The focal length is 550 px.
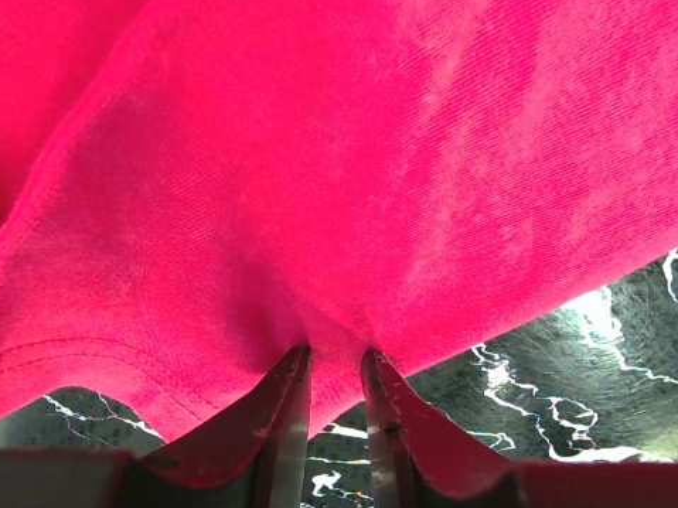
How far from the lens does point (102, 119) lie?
0.288 feet

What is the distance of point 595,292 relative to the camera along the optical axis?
13.3 centimetres

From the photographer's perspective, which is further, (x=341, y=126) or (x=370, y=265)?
(x=370, y=265)

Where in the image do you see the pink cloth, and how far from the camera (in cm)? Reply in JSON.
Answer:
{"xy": [382, 129], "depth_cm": 9.6}

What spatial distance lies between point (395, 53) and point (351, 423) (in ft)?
0.406

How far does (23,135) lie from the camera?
94 millimetres

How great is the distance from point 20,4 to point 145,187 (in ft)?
0.105

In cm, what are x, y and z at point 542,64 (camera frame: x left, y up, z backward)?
(-3.2, 3.0, -8.9)

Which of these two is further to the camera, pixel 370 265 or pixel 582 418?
pixel 582 418

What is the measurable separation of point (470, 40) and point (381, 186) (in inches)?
1.18

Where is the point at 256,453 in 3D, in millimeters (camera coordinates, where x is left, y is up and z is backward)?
(12, -29, -78)

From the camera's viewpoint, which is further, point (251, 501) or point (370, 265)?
point (370, 265)

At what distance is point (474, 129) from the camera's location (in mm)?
97

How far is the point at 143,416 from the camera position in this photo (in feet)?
0.507

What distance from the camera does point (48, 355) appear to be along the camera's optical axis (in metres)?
0.123

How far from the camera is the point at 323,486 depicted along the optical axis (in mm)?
210

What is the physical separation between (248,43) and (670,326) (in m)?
0.126

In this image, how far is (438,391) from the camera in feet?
0.536
